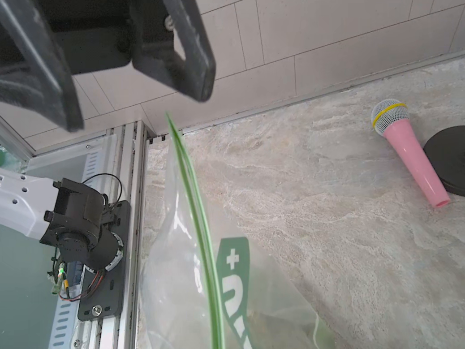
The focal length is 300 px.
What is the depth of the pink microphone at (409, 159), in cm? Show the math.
Physical size ≈ 16.6 cm
Opposite edges: (382, 101), (431, 204)
Size in the image = √((431 - 382)² + (204 - 101)²) = 114 px
Distance = focal length × physical size / size in the image = 300 × 16.6 / 114 = 43.7 cm
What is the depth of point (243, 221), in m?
0.496
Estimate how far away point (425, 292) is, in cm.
37.2
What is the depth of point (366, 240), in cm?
42.4
